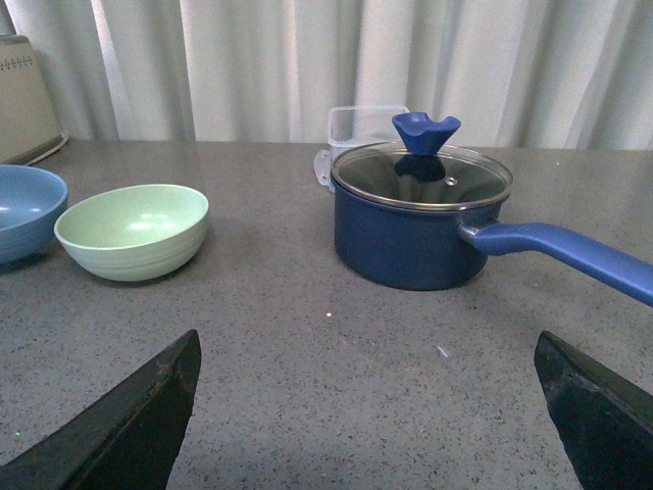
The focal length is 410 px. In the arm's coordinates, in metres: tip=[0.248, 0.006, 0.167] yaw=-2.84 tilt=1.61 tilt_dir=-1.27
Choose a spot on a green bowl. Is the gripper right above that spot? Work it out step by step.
Green bowl: at (139, 232)
Spot straight below the gripper: below the picture
Offset right in the picture ≈ -0.215 m
Offset up in the picture ≈ 0.316 m
Picture right, in the arm's axes = (cos(yaw), sin(yaw)) = (cos(-2.84), sin(-2.84)) = (-0.955, -0.297)
Picture up, in the arm's axes = (-sin(yaw), cos(yaw)) = (0.297, -0.955)
Move = offset right × picture right + offset up × picture up = -0.215 × (-0.955, -0.297) + 0.316 × (0.297, -0.955) = (0.299, -0.238) m
Goal = tip + move = (0.248, 0.006) + (0.299, -0.238) = (0.547, -0.232) m
Length of the move = √(0.299² + (-0.238)²) = 0.382 m
Lined up (within 0.02 m)? 0.382 ≥ 0.02, so no
